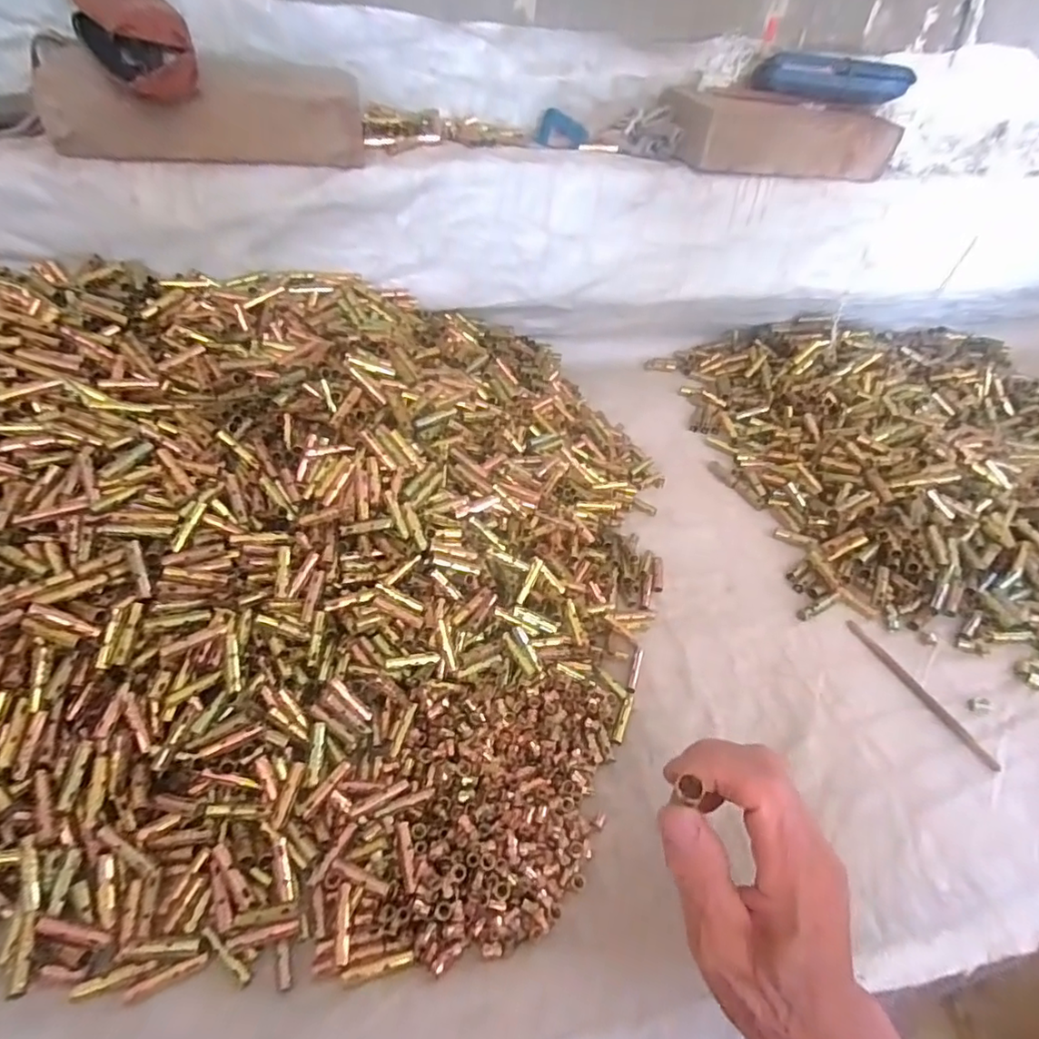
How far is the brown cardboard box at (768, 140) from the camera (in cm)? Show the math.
Edge pixels: (671, 119), (902, 134)
Real size ≈ 24.7 cm
Apparent size = √((902 − 671)² + (134 − 119)²) = 231 px
Focal length ≈ 560 px
Depth = focal length × real size / apparent size = 560 × 24.7 / 231 = 59.9 cm
